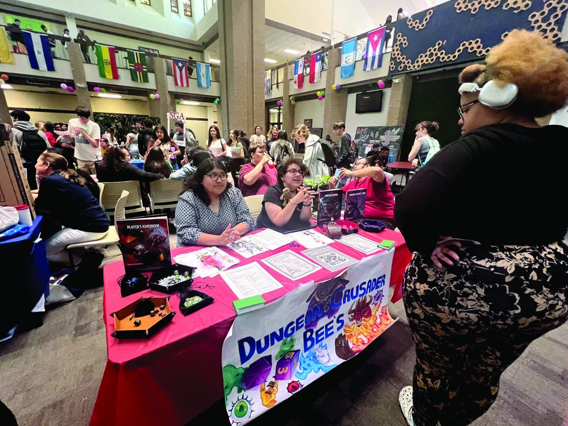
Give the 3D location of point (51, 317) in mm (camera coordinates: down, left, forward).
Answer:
(872, 1940, 2062)

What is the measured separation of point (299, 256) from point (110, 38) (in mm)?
14579

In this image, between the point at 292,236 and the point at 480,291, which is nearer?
the point at 480,291

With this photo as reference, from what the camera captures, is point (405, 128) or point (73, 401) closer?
point (73, 401)

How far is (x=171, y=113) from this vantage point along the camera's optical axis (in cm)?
611

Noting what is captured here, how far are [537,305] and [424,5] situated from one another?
14601 mm

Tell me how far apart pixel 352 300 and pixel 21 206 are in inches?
104

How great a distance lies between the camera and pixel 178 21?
11.8 metres

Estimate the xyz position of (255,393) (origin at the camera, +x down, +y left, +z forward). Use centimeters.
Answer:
(85, 13, 116)

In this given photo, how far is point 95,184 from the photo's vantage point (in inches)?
120

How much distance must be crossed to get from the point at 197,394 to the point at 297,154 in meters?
7.78

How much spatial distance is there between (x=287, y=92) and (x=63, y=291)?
1127 centimetres

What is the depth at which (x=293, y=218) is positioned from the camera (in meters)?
2.06

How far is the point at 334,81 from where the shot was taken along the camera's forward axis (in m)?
8.84

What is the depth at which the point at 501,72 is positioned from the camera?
2.41 feet

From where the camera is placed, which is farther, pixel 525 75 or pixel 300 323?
pixel 300 323

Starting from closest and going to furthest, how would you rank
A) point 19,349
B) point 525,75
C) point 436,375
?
point 525,75, point 436,375, point 19,349

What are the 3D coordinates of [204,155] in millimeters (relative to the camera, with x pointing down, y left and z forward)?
(-713, 982, 3059)

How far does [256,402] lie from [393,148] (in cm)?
756

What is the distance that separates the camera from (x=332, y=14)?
33.5ft

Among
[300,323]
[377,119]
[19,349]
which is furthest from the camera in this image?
[377,119]

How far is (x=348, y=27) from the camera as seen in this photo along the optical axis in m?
10.8

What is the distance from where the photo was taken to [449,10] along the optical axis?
5398mm
